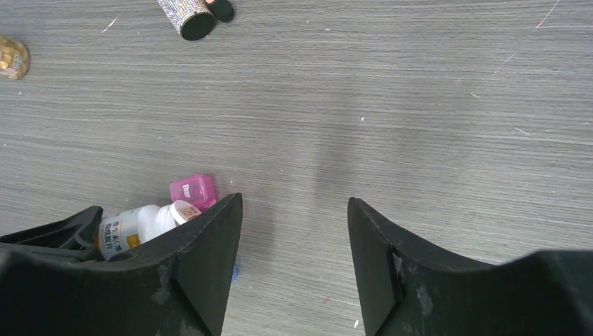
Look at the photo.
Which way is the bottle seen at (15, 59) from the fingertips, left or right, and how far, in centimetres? left: 34.1 centimetres
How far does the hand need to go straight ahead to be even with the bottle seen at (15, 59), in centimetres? 25.1 centimetres
